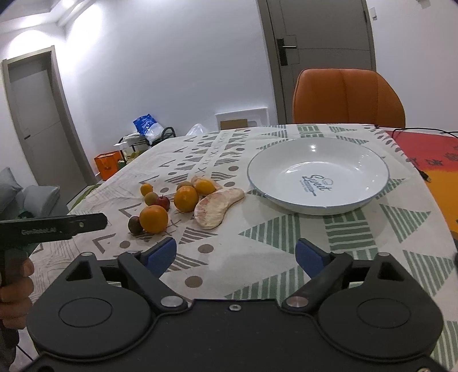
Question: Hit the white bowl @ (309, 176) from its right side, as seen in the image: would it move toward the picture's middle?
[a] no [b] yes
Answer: [b]

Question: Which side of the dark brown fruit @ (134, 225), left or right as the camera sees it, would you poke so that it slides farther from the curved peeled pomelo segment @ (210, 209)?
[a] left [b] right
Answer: [b]

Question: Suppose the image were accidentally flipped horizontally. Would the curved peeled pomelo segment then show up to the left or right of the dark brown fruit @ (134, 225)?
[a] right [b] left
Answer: [b]

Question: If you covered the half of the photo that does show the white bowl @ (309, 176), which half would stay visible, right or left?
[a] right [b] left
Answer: [b]

